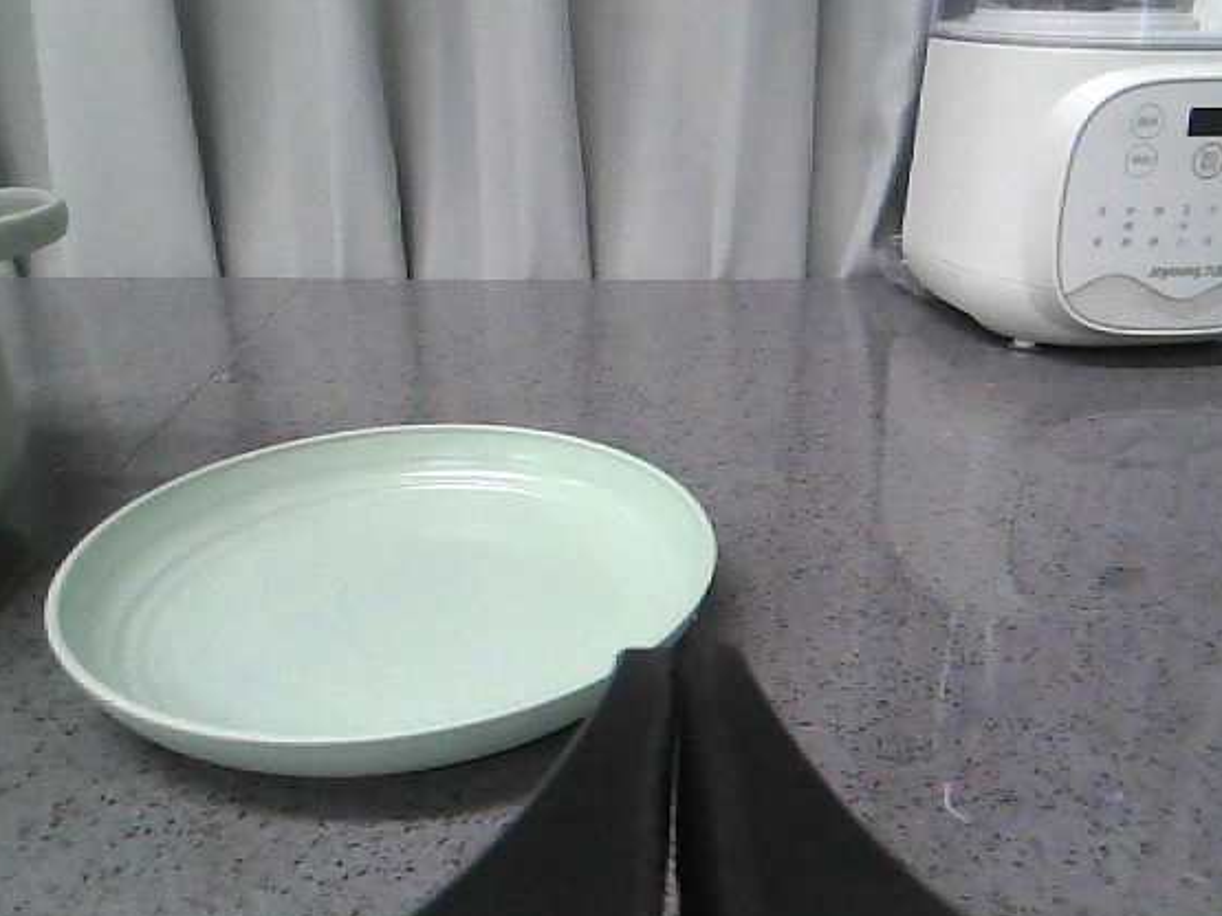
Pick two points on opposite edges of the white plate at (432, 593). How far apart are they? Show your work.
Actual size ≈ 18.2 cm
Edges: (51, 644), (715, 557)
Apparent size = √((715 − 51)² + (644 − 557)²) = 670 px
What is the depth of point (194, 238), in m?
0.74
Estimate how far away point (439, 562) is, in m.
0.37
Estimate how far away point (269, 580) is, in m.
0.36
